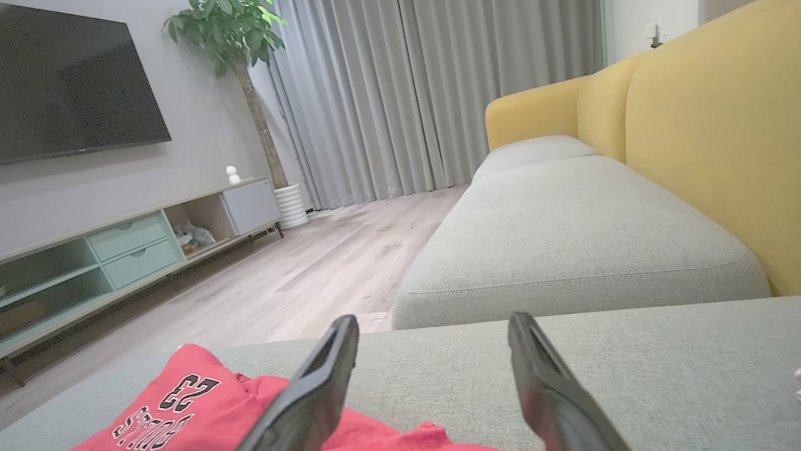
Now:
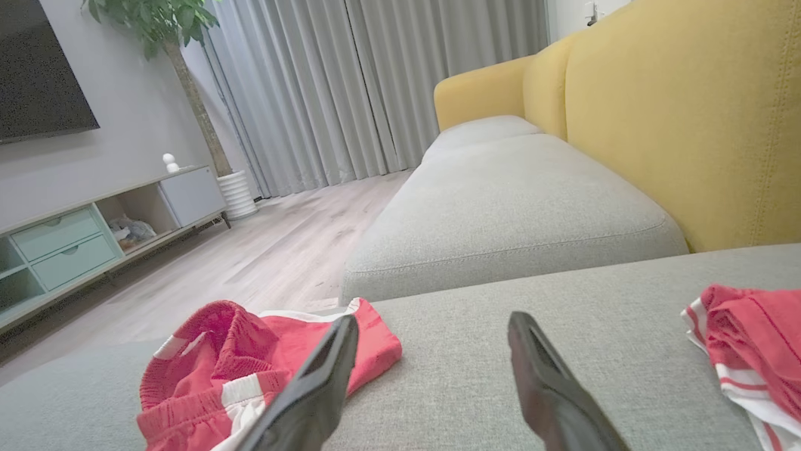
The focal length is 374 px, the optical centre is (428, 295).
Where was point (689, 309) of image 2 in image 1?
out of view
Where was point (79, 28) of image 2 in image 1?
[159, 48]
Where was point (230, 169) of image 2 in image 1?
[286, 181]
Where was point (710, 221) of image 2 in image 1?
[798, 259]
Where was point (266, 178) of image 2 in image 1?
[318, 191]
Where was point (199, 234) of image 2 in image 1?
[253, 243]
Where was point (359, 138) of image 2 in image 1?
[408, 155]
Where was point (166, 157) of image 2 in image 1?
[229, 169]
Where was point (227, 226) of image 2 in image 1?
[280, 236]
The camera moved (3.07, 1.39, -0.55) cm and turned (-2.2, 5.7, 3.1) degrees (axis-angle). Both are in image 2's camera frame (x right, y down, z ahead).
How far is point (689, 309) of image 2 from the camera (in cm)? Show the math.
Match in image 1: out of view, so can't triangulate
Depth ≈ 22.3 cm
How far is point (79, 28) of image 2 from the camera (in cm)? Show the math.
Match in image 1: (159, 48)
Lens distortion: too large to triangulate
Depth ≈ 214.7 cm
